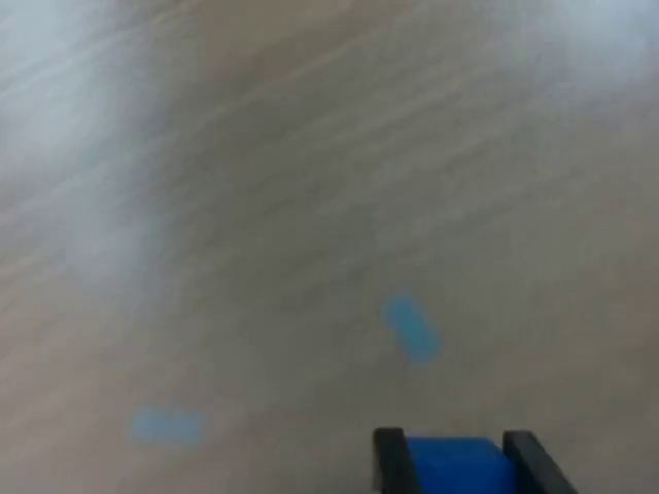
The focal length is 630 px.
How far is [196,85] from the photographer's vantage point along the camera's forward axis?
21.1 cm

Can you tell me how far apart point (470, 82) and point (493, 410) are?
0.11 m

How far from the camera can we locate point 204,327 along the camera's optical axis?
217mm

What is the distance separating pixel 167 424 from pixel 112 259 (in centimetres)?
6.0

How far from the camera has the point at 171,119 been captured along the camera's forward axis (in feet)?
0.70

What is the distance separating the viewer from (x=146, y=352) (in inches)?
8.59

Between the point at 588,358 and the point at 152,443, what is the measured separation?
152mm

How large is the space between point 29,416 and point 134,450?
3.8 cm

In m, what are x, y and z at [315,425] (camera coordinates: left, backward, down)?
(0.004, -0.219, 0.061)

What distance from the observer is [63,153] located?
213 millimetres

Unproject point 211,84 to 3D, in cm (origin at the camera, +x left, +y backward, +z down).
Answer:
(3.9, -21.1, -5.5)

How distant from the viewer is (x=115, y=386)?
21.9cm

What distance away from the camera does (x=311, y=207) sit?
0.700 ft

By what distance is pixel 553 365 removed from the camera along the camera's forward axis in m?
0.22

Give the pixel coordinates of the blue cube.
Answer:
(457, 464)
